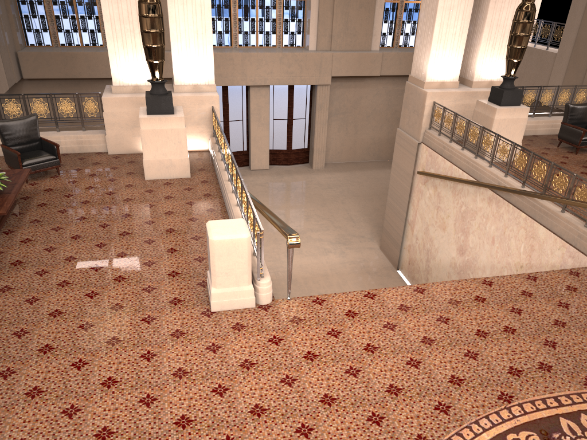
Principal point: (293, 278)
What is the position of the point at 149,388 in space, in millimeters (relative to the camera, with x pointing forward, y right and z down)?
(4088, -1162, 897)

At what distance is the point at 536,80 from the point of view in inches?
543

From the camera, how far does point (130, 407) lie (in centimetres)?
391

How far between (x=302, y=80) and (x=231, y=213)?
1036cm

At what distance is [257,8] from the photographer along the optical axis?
15026mm

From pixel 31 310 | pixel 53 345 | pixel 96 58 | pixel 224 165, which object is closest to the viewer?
pixel 53 345

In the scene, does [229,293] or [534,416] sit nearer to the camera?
[534,416]

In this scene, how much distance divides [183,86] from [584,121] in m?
7.72

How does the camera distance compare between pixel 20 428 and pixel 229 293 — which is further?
pixel 229 293

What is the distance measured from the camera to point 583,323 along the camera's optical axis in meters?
5.04

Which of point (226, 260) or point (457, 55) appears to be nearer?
point (226, 260)

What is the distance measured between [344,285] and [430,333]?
20.4 ft

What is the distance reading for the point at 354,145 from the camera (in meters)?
17.7

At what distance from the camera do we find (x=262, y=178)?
53.5 ft

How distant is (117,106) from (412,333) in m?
6.48

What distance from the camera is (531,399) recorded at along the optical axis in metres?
4.15

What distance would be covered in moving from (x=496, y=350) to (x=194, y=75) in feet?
22.6

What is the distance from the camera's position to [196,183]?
25.8 ft

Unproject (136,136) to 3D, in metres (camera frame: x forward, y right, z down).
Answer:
(8.80, -2.73, -2.46)

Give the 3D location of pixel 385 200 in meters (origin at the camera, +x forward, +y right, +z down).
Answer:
(15.09, 2.75, -2.31)

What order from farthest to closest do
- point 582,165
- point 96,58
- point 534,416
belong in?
point 96,58
point 582,165
point 534,416

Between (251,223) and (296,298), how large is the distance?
0.95 meters

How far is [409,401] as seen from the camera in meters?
4.06
